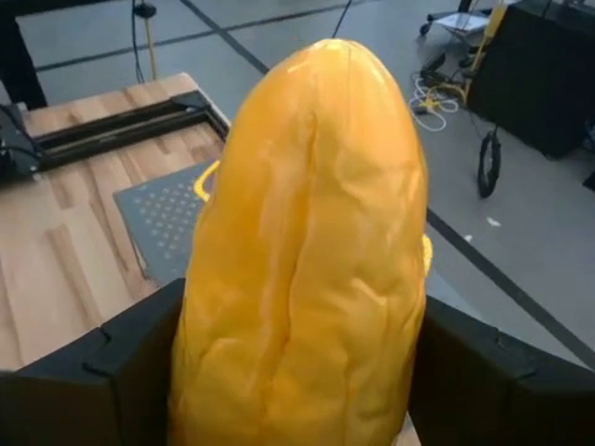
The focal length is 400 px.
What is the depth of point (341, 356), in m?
0.066
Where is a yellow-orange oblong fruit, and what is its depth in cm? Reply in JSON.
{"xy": [305, 297], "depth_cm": 6.7}
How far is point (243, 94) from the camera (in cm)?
242.6
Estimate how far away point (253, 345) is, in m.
0.067
